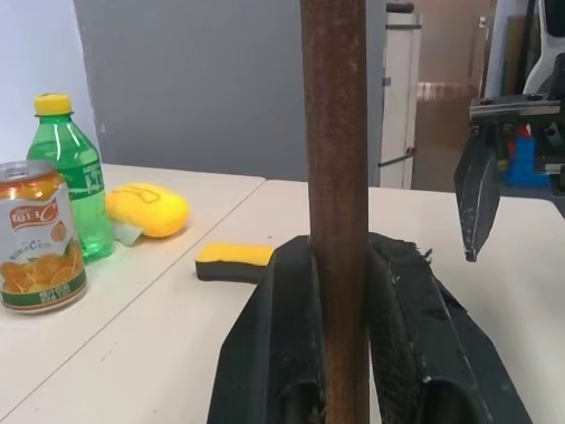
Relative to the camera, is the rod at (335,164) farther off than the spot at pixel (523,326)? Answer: No.
